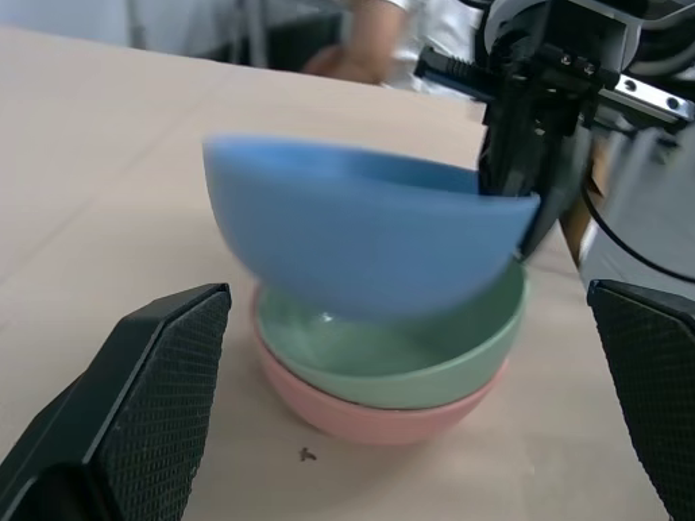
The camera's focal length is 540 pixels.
Query: Tell me how much more distant point (x=320, y=324) is than point (x=522, y=157). Roughly is fine.
Result: Estimated 71 mm.
Query: How far away from the viewer does point (x=463, y=285) sit? Roughly is fine.
Result: Depth: 190 mm.
Query: Estimate the distance from the camera to point (x=398, y=397). Roughly is fine.
Result: 212 mm or so.
Query: Please tell me the depth of point (x=528, y=236) as seen from the camera. Roughly is fine.
Result: Estimated at 231 mm.
Query: Report the depth value at point (x=687, y=108). Roughly is fine.
Result: Depth: 225 mm.
Query: Is point (x=471, y=396) more distant from the camera than 90 mm?
Result: yes
Query: Taking depth into account, what's the distance between point (x=320, y=324) and point (x=687, y=108)? Roughly is fine.
Result: They're about 206 mm apart.
Query: how far is point (x=463, y=285) from point (x=522, y=157) in real life
Roughly is fine.
Result: 73 mm or so.
